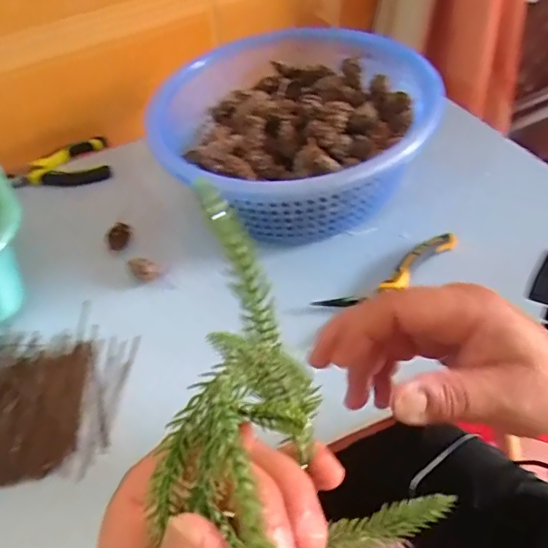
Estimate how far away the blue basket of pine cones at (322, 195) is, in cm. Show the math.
Edge pixels: (144, 119), (441, 119)
Real size ≈ 30.8 cm
Apparent size = 441 − 144 = 297 px
Focal length ≈ 500 px
Distance from the camera = focal length × real size / apparent size = 500 × 30.8 / 297 = 51.9 cm
